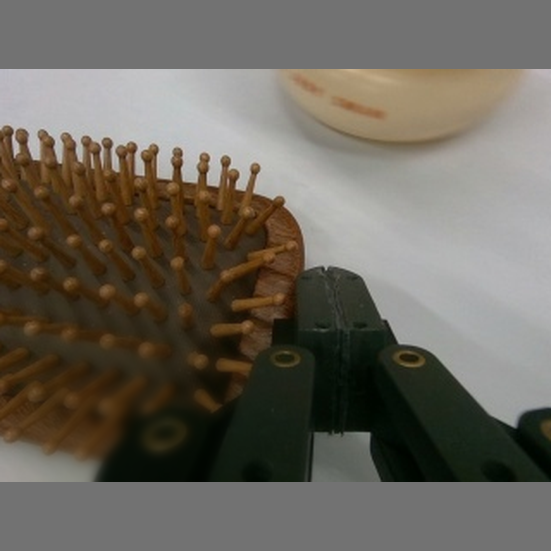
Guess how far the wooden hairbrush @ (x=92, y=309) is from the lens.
About 9.6 cm from the camera.
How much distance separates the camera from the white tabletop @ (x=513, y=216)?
The camera is 12.8 cm from the white tabletop @ (x=513, y=216).
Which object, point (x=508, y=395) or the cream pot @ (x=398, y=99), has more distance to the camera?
Probably the cream pot @ (x=398, y=99).
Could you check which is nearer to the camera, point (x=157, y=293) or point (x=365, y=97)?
The closer one is point (x=157, y=293).
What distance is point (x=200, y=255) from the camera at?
Estimated at 10.2 cm.
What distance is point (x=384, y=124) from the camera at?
Roughly 13.0 cm from the viewpoint.
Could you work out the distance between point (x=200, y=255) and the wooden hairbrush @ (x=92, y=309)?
~3.0 cm
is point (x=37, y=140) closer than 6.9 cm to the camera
No
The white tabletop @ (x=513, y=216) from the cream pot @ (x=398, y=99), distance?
Approximately 5.8 cm.
